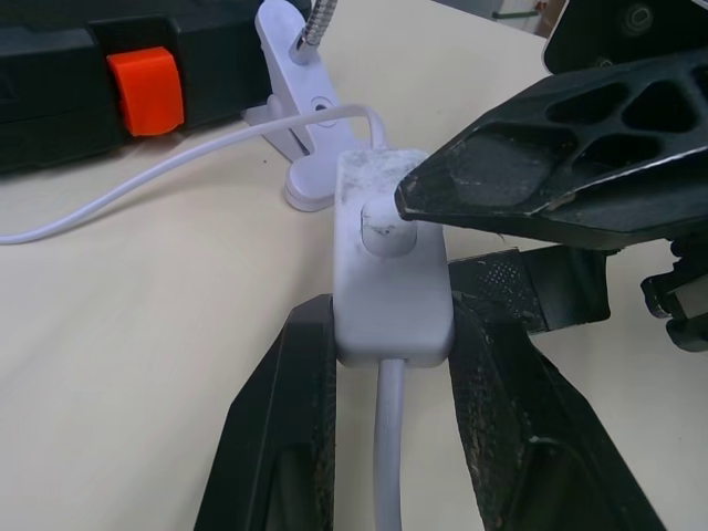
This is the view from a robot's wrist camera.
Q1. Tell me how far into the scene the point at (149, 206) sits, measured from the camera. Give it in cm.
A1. 21.8 centimetres

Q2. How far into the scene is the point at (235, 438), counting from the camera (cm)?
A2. 6.1 centimetres

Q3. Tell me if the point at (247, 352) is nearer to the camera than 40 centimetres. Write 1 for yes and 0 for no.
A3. 1

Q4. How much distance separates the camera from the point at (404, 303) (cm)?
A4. 8.4 centimetres

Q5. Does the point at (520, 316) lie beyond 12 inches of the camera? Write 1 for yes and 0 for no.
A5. 0

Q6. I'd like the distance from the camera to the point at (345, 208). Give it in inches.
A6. 3.8 inches

